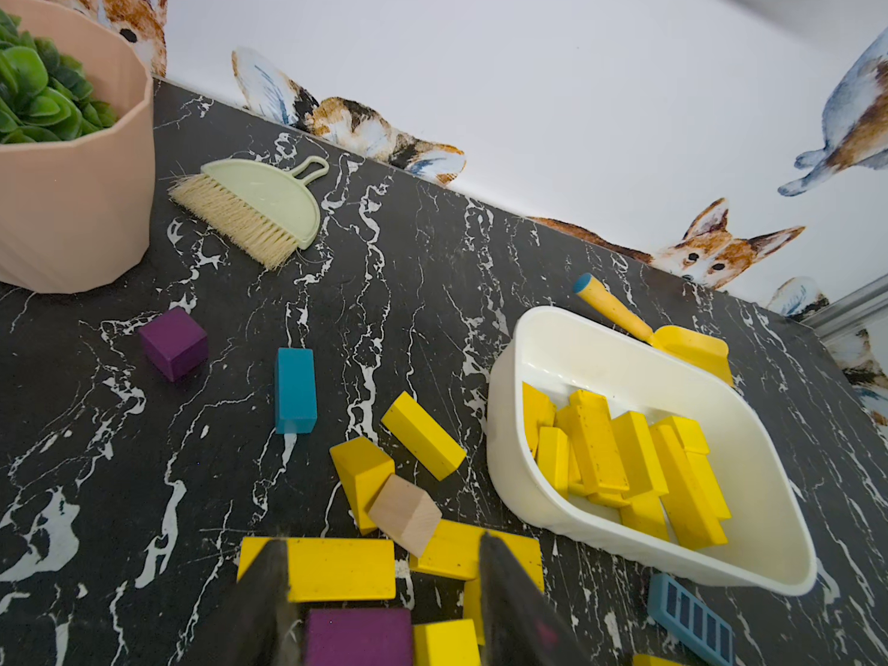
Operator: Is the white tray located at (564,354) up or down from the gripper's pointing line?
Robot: It's down in the gripper's frame.
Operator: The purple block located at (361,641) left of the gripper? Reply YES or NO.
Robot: YES
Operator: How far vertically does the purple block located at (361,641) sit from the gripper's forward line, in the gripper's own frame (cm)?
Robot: Moving 14.9cm down aligns it.
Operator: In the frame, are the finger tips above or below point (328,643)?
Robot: In the frame, the finger tips are above point (328,643).
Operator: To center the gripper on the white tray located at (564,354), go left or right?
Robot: Should be right.
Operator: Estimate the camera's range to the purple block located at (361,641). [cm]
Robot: Roughly 21.6cm.
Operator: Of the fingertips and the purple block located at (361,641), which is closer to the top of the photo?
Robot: The fingertips are closer to the top edge than the purple block located at (361,641).
